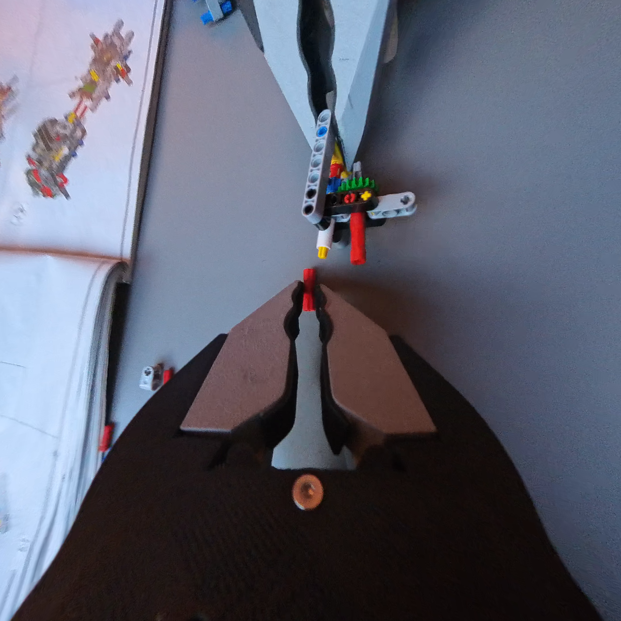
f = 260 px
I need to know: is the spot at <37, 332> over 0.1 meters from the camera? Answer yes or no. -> Yes
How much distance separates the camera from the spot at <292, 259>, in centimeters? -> 16.1 centimeters
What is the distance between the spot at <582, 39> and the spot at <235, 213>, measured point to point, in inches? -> 8.8 inches
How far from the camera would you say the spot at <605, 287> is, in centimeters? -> 12.9 centimeters
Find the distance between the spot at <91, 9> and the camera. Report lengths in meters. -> 0.218 meters
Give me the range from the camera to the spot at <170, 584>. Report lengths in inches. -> 1.6 inches
